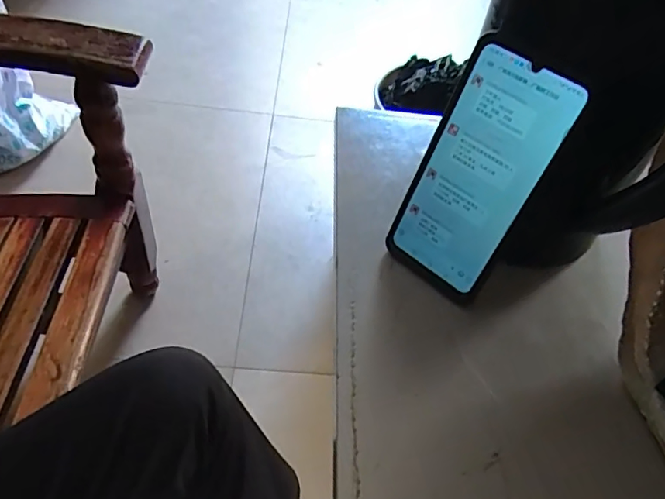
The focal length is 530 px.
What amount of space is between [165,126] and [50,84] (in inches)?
11.92

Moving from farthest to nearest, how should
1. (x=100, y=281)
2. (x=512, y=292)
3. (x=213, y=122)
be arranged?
1. (x=213, y=122)
2. (x=100, y=281)
3. (x=512, y=292)

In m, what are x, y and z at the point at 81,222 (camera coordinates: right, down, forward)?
(-0.352, -0.038, 0.738)

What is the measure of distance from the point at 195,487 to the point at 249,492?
0.08 m

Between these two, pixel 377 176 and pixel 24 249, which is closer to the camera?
pixel 377 176

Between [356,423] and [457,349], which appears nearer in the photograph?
[356,423]

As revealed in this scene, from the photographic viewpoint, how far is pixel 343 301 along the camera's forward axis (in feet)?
1.22

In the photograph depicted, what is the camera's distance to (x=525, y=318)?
38.3cm

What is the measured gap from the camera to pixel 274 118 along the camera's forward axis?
149.4 centimetres

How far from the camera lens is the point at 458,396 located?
13.12 inches

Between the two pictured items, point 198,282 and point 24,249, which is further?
point 198,282

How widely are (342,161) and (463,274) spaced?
0.17 m

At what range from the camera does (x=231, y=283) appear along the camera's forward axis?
3.600 feet

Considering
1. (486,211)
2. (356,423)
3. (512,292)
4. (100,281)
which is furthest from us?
(100,281)

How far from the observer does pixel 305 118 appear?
1519mm

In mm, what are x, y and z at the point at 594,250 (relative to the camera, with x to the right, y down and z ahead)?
(220, 1, 440)

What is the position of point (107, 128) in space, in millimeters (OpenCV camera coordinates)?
(-299, -161, 698)

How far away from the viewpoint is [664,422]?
0.34m

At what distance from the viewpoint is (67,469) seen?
0.41 m

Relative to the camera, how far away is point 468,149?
341 millimetres

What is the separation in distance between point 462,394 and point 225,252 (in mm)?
864

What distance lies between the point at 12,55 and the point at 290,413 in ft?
2.16

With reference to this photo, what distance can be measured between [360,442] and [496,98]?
22.2 centimetres
